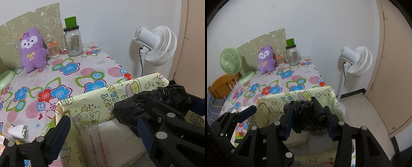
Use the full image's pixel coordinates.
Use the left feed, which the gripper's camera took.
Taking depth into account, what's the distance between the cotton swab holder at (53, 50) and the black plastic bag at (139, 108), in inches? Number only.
20.0
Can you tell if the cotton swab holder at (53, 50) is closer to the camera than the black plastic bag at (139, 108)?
Nope
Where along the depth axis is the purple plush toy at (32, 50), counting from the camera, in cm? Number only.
41.1
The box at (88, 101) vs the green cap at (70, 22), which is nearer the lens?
box
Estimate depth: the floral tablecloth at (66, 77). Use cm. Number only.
37.1
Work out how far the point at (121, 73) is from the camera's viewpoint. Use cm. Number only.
36.7
